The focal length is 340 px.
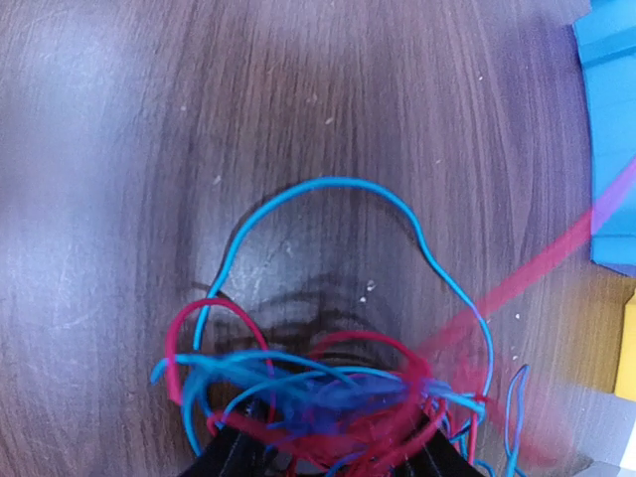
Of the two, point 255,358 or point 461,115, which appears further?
point 461,115

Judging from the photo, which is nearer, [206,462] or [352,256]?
[206,462]

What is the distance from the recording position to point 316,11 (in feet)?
0.341

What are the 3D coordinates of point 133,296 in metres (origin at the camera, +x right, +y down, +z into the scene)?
(-0.052, 0.017, 0.082)

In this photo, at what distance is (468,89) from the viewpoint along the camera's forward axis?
0.133 metres

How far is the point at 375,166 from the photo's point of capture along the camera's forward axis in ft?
0.369

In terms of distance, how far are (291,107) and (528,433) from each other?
0.724ft

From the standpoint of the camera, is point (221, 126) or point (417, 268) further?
point (417, 268)

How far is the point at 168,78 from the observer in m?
0.085

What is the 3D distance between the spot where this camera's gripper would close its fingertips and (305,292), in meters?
0.039

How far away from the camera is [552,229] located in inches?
6.24

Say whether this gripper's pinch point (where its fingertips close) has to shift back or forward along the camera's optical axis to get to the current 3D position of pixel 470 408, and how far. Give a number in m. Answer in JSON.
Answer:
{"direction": "forward", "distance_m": 0.036}

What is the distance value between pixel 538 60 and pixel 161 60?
20.8 cm

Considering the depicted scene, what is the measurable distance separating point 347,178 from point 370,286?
1.44 inches

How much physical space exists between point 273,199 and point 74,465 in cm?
11.1

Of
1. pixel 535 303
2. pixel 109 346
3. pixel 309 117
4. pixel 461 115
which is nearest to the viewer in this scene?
pixel 109 346

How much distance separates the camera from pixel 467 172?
0.427 feet

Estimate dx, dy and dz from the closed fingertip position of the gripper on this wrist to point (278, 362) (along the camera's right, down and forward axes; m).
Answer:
(-0.015, -0.017, 0.004)

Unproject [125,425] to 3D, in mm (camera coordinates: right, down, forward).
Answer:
(-60, 57, 79)

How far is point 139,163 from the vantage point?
0.083 metres

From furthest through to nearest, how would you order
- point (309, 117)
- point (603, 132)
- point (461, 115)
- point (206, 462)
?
point (603, 132)
point (461, 115)
point (309, 117)
point (206, 462)

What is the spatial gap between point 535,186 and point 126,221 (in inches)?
7.11

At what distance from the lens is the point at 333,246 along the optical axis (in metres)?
0.106

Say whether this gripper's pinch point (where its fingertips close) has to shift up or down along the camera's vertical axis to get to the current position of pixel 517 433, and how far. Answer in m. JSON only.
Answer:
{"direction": "down", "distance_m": 0.062}

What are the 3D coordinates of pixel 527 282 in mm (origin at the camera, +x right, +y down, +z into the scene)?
(103, 23, 148)

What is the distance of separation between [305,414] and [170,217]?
2.58 inches

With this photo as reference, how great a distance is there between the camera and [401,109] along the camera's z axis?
117 millimetres
